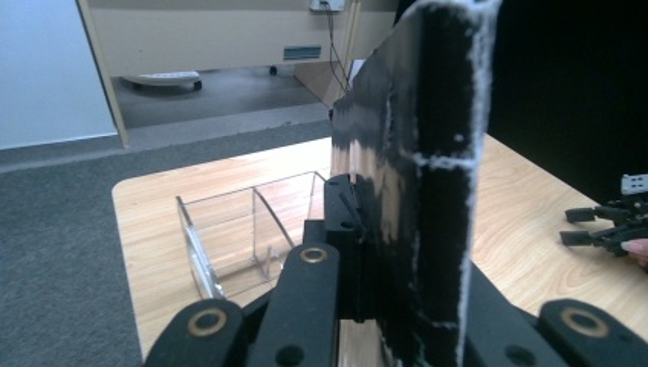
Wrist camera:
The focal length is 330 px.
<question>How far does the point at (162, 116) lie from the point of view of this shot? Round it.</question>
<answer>173 cm or so.</answer>
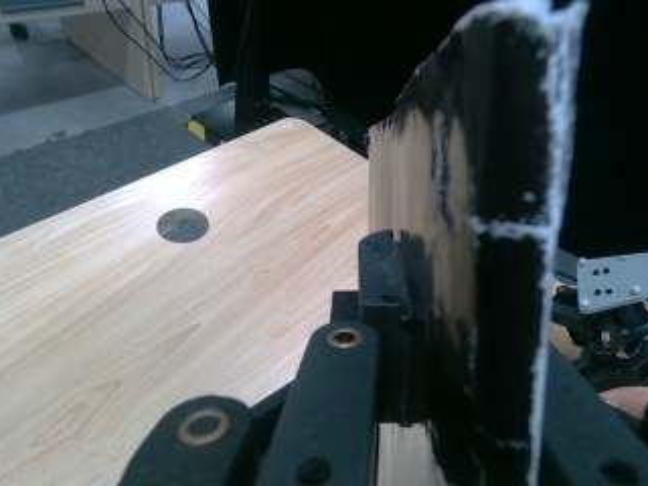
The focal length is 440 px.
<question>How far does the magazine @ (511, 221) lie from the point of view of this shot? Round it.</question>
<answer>4 cm or so.</answer>
